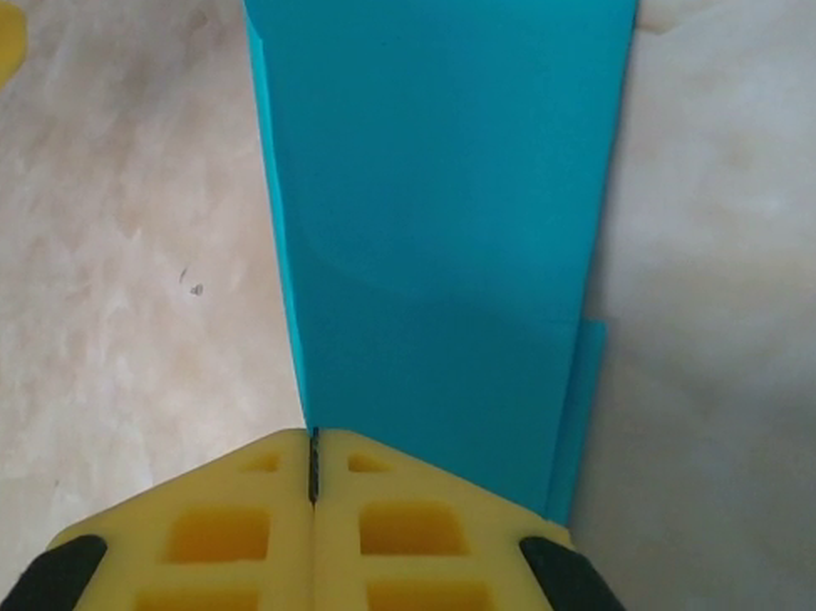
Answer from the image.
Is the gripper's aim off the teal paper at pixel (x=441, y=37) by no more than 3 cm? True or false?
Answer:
false
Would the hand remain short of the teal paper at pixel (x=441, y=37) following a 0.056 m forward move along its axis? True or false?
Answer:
true
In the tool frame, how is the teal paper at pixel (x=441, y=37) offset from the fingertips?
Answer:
right: 2.8 cm, up: 4.4 cm, forward: 8.1 cm
